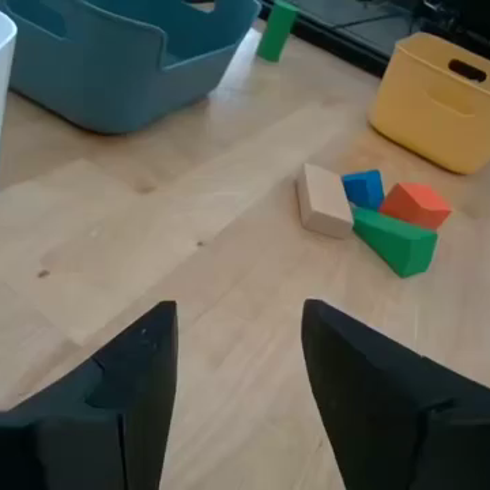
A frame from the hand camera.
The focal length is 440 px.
Question: To get to the tan block at (325, 213), must the red-orange block at (414, 204) move right or left in the picture?
Answer: left

Question: Determine whether the gripper fingers lie to the left or right of the blue block at (362, 184) in image coordinates.
Answer: left

